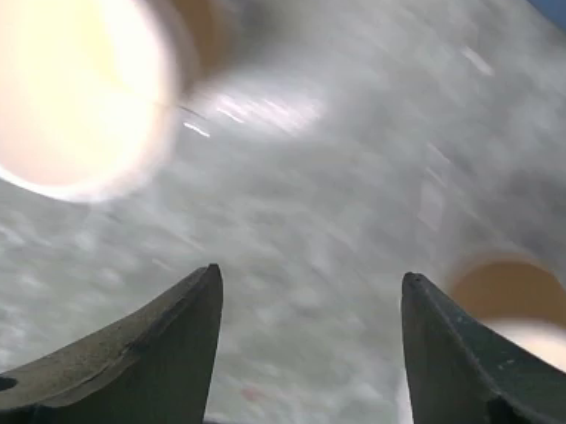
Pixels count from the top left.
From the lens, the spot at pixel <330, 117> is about 28.5 cm away.
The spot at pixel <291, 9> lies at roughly 26.7 cm from the camera.
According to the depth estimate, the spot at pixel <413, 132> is 27.7 cm from the camera.
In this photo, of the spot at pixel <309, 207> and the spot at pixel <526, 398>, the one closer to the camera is the spot at pixel <526, 398>.
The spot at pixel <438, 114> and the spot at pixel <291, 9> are 8.4 cm apart.
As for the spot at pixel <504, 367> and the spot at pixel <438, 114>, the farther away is the spot at pixel <438, 114>.
